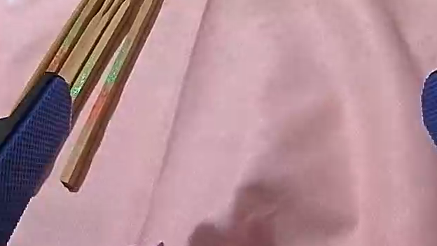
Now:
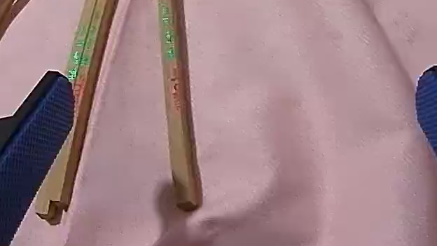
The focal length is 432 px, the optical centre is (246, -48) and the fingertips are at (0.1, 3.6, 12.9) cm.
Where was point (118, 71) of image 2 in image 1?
[191, 85]
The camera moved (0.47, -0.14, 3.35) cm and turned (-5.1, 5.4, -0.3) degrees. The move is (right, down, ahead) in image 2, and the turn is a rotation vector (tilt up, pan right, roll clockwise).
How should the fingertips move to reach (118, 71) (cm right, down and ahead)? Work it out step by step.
Match in image 1: (191, 85)
Lens distortion: too large to triangulate
Depth ≈ 15.4 cm
Right of the camera ≈ -4.9 cm
Down from the camera ≈ 4.5 cm
From the fingertips = (right, down, depth) - fingertips = (-4.9, 4.5, 15.4) - (0.1, 3.6, 12.9) = (-5.0, 0.9, 2.5) cm
Between the fingers? no
